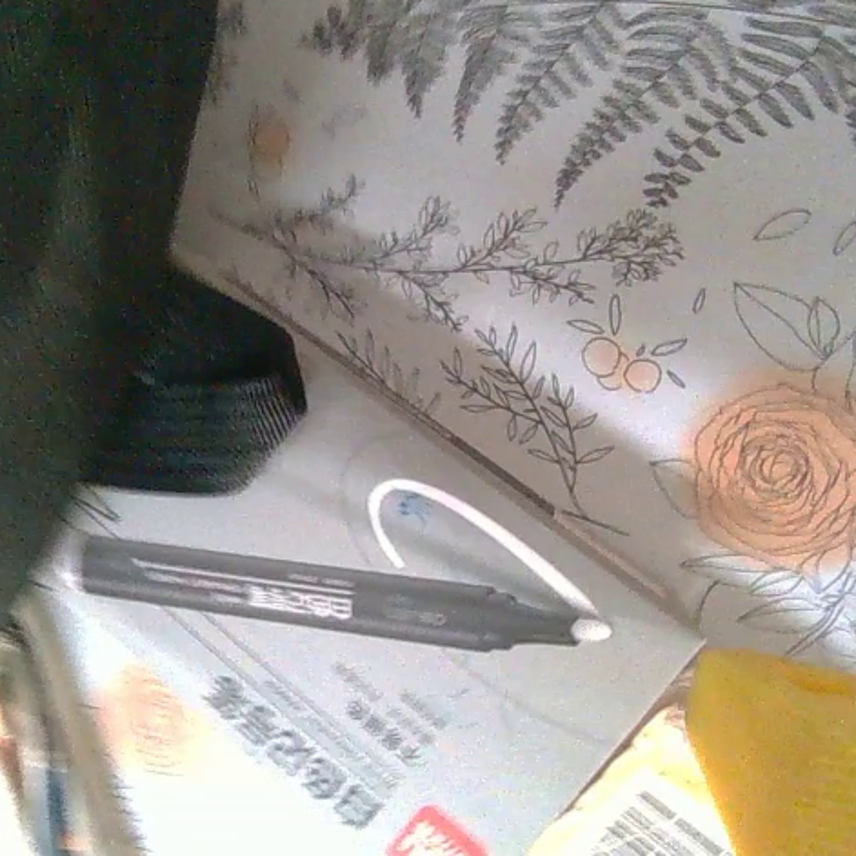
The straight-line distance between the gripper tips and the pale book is 7.4 centimeters.
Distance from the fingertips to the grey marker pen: 6.2 centimeters.
